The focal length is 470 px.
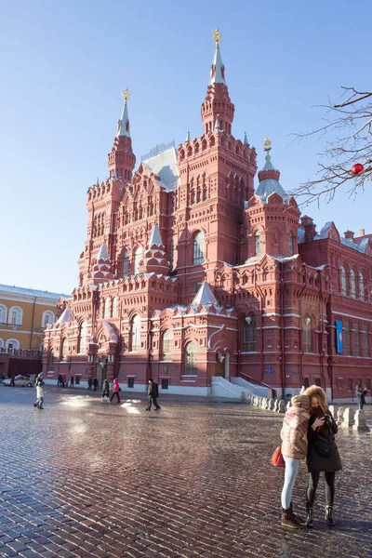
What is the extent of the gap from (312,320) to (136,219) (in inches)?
925

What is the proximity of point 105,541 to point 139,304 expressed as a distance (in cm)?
3792

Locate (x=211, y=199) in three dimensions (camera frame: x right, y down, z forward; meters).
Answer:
(2.43, -7.55, 44.19)

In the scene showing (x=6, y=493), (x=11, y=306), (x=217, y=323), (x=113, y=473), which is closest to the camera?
(x=6, y=493)

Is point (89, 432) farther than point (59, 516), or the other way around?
point (89, 432)

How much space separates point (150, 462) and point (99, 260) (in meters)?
43.7

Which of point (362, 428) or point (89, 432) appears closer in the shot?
point (89, 432)

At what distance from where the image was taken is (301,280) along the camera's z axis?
3825 cm

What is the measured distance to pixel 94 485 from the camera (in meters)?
8.18

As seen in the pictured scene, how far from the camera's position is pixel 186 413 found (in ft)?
73.4

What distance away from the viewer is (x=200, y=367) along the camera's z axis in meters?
36.5

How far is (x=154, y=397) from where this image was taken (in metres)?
22.3

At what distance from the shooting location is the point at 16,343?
74.2 metres

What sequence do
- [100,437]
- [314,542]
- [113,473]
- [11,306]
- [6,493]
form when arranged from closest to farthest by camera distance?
1. [314,542]
2. [6,493]
3. [113,473]
4. [100,437]
5. [11,306]

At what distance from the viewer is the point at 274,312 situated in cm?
3709

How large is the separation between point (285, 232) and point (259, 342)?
35.0 feet

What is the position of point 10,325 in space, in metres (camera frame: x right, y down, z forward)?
(-27.69, 7.42, 73.56)

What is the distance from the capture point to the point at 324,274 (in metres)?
41.2

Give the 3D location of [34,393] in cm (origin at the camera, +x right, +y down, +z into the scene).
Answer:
(-1209, 919, 3725)

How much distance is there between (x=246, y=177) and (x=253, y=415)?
30.5m

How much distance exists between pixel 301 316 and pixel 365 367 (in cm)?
1220

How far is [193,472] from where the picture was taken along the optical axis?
9.36m

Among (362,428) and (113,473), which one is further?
(362,428)
